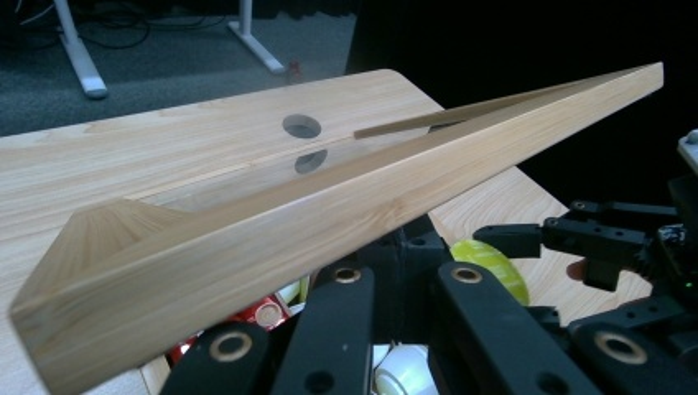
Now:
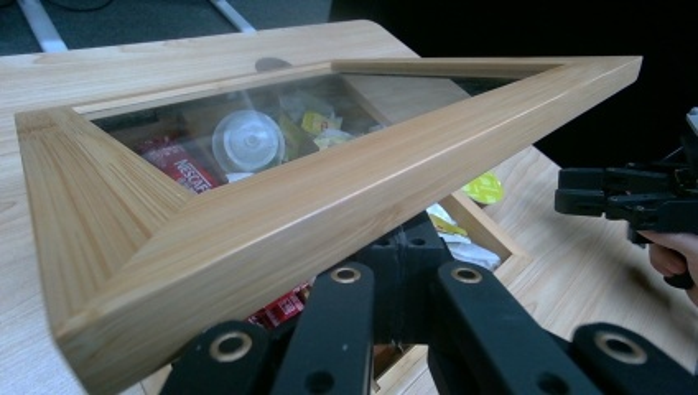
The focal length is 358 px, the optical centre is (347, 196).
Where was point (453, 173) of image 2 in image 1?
moved
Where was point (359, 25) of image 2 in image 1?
[380, 75]
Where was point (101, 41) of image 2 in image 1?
[134, 76]
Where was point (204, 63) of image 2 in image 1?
[236, 123]
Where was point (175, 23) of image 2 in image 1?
[203, 57]
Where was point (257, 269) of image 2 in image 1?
moved
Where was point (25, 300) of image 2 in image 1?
hidden
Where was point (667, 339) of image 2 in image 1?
out of view
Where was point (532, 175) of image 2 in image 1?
hidden
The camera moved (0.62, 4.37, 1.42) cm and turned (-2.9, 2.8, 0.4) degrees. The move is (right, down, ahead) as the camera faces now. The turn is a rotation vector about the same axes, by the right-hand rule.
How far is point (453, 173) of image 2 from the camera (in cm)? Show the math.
In image 1: it moved, so can't triangulate
Depth ≈ 9.3 cm
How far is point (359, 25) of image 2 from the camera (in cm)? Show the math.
In image 1: (380, 75)
Lens distortion: small
Without the rotation = (380, 75) rotated by (2.9, -2.8, -0.4) degrees = (362, 55)
Parallax in y = 55 - 25 = 30 px
Pixels from centre = 55 - 196 = -141 px
Depth = (focal length * move down - pixels from centre * move ahead) / parallax = (358 * 4.37 - (-141) * 1.42) / 30 = (1564.46 - (-200.22)) / 30 = 1764.68 / 30 = 58.8 cm
